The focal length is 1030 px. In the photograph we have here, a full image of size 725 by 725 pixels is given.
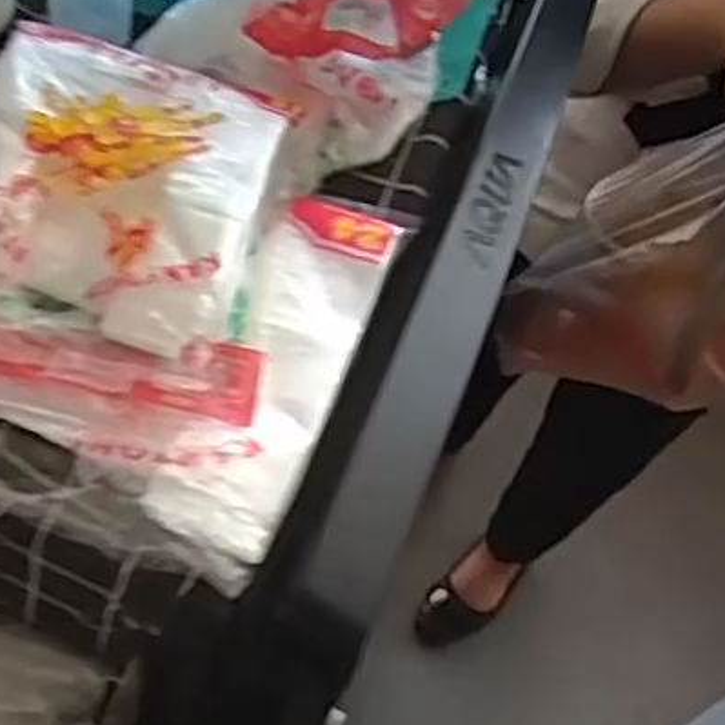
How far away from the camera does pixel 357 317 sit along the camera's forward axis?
51.3 cm

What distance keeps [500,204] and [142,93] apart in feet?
0.66

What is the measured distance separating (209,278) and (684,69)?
1.567 feet

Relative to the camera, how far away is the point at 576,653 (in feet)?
5.45

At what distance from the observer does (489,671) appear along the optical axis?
1606mm

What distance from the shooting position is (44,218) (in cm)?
48.6

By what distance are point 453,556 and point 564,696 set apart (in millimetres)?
250

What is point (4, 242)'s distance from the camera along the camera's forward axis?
473mm

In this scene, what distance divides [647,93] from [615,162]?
9.4 centimetres

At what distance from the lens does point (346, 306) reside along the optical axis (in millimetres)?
515

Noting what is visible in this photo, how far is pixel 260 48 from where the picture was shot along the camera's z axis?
0.57 metres

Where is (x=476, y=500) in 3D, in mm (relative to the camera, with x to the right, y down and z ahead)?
(164, 206, 1632)

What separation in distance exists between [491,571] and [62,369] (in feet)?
4.10

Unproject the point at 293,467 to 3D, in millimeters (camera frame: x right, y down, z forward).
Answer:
(-32, 45, 453)

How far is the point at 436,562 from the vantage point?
1658 mm

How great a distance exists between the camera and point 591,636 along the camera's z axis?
1.67 metres

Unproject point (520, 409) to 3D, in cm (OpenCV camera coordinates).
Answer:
(21.7, 6.4, 154.6)
